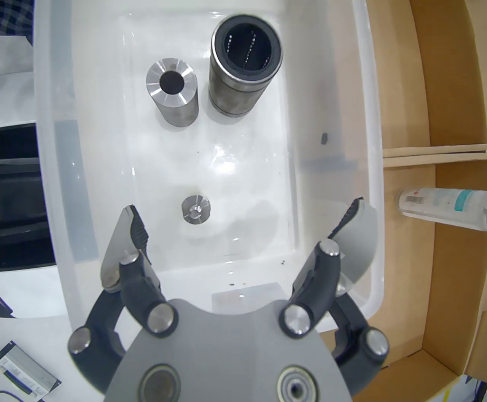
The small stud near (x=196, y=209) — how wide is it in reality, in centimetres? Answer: 2.3 centimetres
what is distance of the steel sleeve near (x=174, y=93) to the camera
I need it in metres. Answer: 0.139 metres
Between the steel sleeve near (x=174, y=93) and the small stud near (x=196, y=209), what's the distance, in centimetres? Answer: 9.3 centimetres
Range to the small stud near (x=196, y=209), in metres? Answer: 0.149 metres
